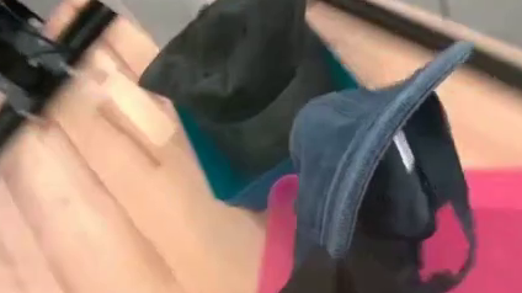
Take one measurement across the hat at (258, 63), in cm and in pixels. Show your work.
True span ≈ 16.8 cm
Endpoints: (202, 129), (304, 12)
Span in pixels = √((304 − 202)² + (129 − 12)²) = 155 px
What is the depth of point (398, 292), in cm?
7.7
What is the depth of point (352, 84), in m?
0.405
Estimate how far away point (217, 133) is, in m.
0.454
